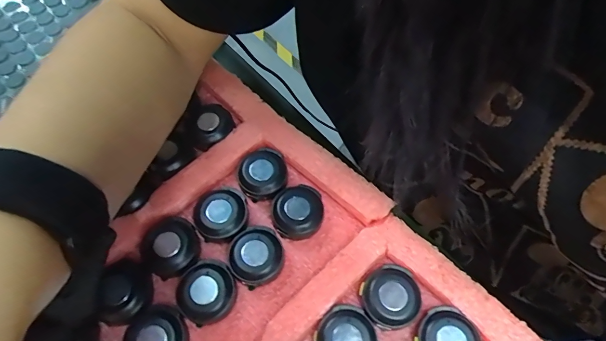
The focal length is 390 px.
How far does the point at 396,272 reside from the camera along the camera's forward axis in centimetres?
19.7

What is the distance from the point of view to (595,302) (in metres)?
0.24

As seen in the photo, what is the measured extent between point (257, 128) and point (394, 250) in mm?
108

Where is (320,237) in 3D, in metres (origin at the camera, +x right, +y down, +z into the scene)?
(0.010, 0.038, 0.218)

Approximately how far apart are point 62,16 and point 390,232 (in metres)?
0.32

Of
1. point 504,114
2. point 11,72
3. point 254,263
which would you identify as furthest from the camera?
point 11,72

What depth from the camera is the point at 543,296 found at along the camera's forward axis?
0.26 metres

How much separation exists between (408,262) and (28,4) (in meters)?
0.37

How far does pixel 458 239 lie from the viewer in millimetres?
262

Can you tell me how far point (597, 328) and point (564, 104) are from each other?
18.9 centimetres

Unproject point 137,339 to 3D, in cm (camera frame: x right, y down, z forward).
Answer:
(-7.8, 8.0, 18.2)

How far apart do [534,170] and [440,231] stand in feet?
0.37

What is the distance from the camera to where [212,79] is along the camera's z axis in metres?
0.26

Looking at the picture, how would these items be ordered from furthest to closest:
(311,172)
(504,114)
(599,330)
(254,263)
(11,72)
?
1. (11,72)
2. (599,330)
3. (311,172)
4. (254,263)
5. (504,114)

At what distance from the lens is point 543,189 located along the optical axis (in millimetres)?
159

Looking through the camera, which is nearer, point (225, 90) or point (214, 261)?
point (214, 261)

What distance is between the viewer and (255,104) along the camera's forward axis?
9.73 inches

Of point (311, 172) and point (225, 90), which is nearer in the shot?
point (311, 172)

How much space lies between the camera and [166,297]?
0.664ft

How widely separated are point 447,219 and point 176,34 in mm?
202

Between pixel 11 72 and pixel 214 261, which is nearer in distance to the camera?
pixel 214 261

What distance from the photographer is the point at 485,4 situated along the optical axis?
13.0cm

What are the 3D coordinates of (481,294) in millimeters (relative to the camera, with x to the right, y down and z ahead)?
(89, 62, 193)
